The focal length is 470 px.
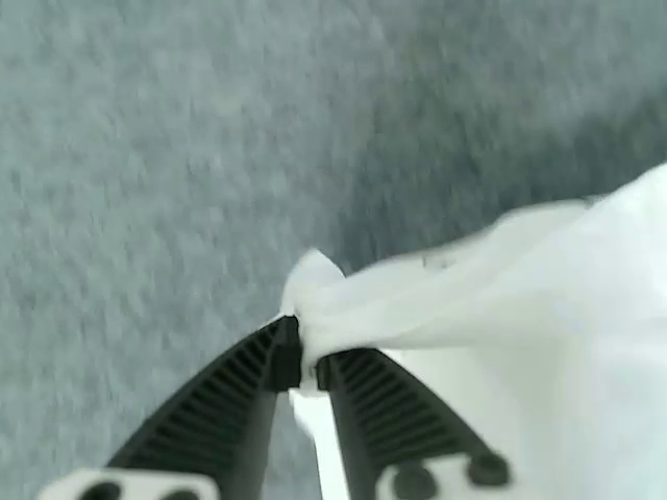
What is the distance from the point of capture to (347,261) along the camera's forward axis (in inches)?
8.75

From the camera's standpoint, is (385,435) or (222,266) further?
(222,266)

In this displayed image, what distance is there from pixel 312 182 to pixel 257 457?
0.149 meters

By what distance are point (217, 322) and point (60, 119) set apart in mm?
132

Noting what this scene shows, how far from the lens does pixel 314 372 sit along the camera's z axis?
0.126m

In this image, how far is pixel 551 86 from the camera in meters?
0.217

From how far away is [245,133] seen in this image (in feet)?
0.757

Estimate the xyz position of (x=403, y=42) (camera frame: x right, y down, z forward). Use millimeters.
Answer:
(34, -100, 225)

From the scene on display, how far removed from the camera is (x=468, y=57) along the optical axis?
0.727 feet

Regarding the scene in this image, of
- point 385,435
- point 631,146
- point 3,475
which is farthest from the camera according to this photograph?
point 3,475

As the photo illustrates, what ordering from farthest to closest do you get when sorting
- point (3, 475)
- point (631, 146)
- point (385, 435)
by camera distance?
point (3, 475), point (631, 146), point (385, 435)

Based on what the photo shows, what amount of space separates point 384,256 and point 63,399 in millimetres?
173

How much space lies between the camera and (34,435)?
0.769 ft

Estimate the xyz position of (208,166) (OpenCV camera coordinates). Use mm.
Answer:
(-60, -42, 232)

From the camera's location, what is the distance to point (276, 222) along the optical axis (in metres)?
0.227

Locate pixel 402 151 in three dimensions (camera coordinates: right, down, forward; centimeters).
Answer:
(3.4, -4.7, 22.2)

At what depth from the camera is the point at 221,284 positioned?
0.748ft

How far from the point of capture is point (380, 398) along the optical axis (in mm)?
100

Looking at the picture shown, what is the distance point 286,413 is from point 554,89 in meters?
0.195

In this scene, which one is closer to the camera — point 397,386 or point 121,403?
point 397,386

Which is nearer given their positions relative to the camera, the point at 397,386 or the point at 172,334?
the point at 397,386

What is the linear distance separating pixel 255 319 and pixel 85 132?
0.128 meters

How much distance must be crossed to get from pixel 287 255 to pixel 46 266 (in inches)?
4.82
